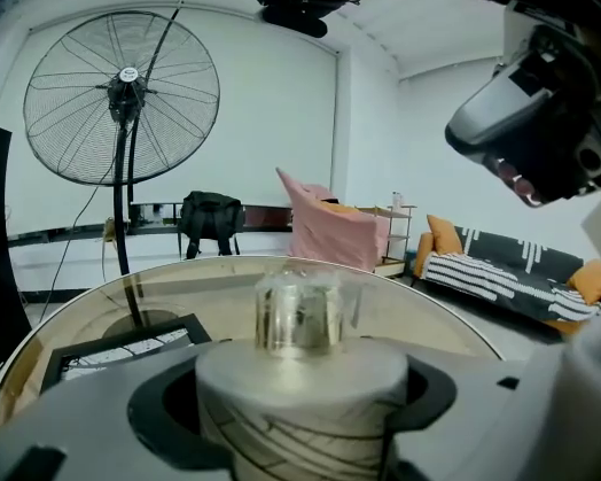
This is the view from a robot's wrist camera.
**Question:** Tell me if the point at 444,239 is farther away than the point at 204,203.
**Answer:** yes

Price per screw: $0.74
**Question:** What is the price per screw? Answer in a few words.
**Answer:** $0.74 per screw

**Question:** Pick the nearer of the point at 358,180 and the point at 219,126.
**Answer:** the point at 219,126

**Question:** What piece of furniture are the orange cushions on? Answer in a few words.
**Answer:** They are on the sofa.

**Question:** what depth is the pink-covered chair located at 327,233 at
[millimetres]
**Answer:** about 944 millimeters

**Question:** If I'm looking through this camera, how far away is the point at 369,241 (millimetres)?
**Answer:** about 859 millimeters

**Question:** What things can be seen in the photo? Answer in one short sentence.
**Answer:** There is a large fan, a backpack, a chair with a cover, a small shelf, a sofa with cushions, and a round glass table with a frame on it.

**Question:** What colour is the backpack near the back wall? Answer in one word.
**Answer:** Black

